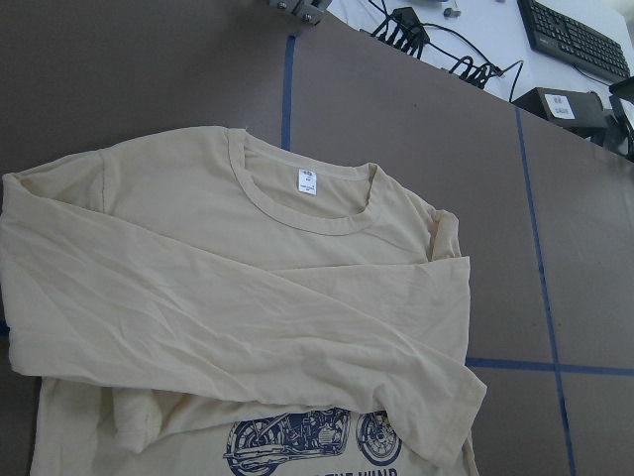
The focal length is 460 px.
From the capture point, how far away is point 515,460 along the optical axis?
510 millimetres

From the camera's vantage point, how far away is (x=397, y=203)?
0.53 metres

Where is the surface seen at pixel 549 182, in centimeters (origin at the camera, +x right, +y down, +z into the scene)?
(36.2, -9.0, 72.0)

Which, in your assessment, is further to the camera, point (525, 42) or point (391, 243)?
point (525, 42)

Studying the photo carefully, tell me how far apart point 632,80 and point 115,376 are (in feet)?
3.20

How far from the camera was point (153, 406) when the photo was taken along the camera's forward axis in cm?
33.3

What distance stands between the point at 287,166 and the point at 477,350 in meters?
0.30

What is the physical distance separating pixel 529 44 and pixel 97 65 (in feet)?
3.23

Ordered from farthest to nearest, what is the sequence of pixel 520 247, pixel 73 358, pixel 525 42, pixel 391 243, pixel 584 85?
1. pixel 584 85
2. pixel 525 42
3. pixel 520 247
4. pixel 391 243
5. pixel 73 358

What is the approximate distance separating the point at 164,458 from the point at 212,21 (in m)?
0.41

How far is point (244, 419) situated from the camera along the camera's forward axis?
368 millimetres

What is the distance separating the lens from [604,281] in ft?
2.36

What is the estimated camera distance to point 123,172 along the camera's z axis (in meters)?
0.38

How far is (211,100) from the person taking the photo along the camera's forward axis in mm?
442

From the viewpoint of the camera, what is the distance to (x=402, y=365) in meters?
0.45

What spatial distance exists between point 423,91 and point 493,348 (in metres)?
0.34

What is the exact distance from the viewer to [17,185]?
33.1 cm

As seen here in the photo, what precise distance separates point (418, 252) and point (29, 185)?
0.38 m

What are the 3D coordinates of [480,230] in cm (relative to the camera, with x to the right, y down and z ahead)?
(21.1, -1.3, 59.7)

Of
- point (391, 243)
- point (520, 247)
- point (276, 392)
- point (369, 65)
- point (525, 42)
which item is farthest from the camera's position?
point (525, 42)

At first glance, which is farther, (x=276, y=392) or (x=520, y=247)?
(x=520, y=247)

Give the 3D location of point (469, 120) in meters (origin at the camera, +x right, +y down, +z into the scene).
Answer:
(0.216, -0.171, 0.656)

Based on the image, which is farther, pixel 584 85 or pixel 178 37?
pixel 584 85
